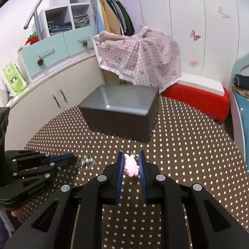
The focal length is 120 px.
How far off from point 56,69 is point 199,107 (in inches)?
55.47

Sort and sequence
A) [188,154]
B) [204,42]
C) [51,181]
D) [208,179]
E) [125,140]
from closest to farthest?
[51,181], [208,179], [188,154], [125,140], [204,42]

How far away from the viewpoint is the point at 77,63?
0.811 meters

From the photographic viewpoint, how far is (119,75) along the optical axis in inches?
32.81

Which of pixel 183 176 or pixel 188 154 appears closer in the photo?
pixel 183 176

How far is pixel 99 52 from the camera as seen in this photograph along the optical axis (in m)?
0.882

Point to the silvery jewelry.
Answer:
[86,161]

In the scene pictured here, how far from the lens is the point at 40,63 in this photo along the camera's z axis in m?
0.610

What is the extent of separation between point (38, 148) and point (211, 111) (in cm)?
140.8

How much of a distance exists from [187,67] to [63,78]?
1.336 meters

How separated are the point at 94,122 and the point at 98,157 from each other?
72 mm

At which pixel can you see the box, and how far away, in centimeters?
[119, 113], 19.0 centimeters

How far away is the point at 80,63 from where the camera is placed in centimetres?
83.3

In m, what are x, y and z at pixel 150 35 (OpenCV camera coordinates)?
(0.267, -0.970, 0.995)

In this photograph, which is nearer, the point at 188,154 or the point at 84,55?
the point at 188,154

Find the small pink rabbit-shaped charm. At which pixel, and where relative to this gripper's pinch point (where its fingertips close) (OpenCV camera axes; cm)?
(131, 166), offset (0.0, 0.5, -0.6)

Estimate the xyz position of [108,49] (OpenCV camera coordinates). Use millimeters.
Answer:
(-135, -605, 817)

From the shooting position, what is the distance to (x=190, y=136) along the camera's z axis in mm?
208

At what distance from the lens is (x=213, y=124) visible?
21.4 centimetres

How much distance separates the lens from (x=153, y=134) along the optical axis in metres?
0.230
